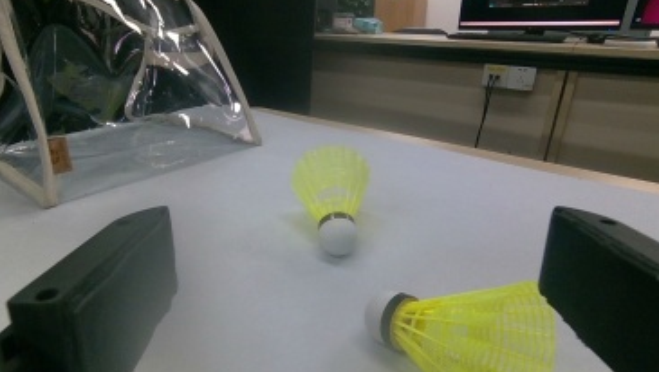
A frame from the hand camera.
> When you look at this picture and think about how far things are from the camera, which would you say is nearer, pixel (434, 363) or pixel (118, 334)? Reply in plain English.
From the camera's viewpoint, the closer of pixel (434, 363) and pixel (118, 334) is pixel (118, 334).
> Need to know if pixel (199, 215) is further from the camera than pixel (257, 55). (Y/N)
N.
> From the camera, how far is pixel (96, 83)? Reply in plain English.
From the lens, pixel (96, 83) is about 43.9 cm away.
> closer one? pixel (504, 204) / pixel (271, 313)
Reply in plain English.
In this photo, of pixel (504, 204) and pixel (271, 313), the one closer to the camera is pixel (271, 313).
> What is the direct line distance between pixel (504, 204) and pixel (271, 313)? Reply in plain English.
Measured in 3D, the distance from pixel (504, 204) to pixel (271, 313) is 24.0 cm.
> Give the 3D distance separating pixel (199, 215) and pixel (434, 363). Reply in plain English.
A straight line from pixel (199, 215) to pixel (434, 363) would be 23.1 cm long.
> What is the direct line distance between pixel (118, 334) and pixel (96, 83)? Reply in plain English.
The direct distance between pixel (118, 334) and pixel (96, 83) works out to 46.1 cm.
